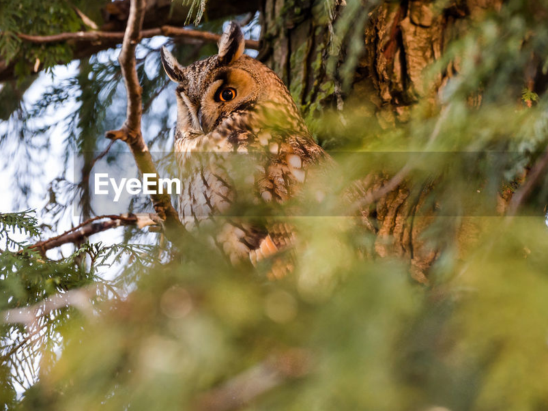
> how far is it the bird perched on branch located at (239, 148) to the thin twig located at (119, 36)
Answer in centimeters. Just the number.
21.0
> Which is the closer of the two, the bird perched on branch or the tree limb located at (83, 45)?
bird perched on branch
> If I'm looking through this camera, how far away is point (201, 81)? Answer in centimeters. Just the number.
88.3
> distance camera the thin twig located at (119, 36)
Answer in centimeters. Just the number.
93.7
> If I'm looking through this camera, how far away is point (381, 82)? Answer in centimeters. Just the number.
78.2
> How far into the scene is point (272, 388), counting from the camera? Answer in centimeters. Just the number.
47.0
